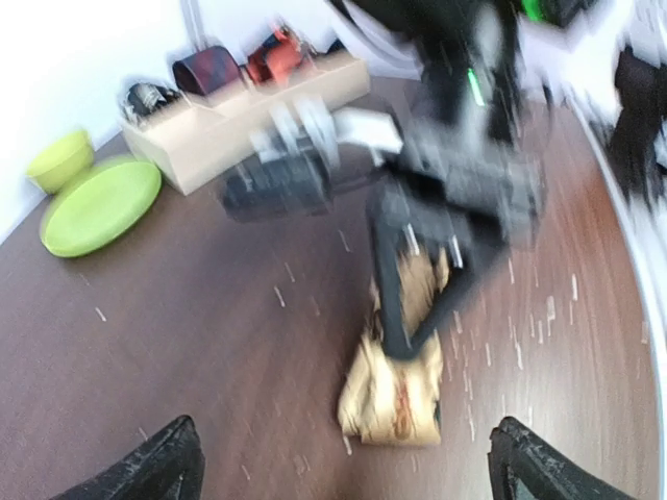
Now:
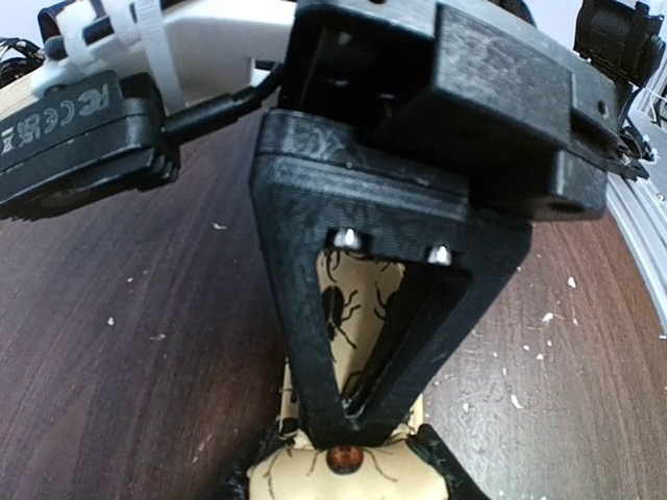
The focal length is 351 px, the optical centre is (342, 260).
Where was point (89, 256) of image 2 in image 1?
[259, 263]
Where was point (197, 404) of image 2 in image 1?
[340, 350]
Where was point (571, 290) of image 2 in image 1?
[573, 301]
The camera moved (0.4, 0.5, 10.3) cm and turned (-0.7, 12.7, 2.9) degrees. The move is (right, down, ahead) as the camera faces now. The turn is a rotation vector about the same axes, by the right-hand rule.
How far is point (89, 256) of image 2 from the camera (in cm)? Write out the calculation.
Same point in image 1: (259, 263)
Lens distortion: too large to triangulate
Depth by eye: about 14.2 cm
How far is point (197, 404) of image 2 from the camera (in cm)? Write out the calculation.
Same point in image 1: (340, 350)
Lens distortion: too large to triangulate
Depth by eye: about 10.6 cm
